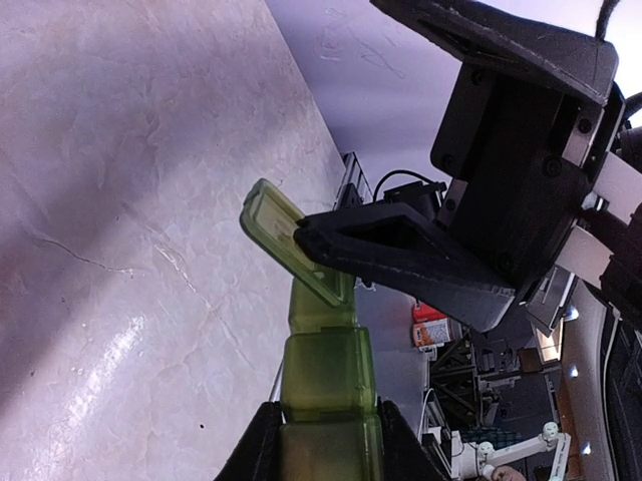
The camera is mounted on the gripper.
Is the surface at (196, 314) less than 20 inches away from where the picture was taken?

Yes

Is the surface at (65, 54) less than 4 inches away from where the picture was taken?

No

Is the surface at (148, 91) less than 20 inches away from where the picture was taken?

Yes

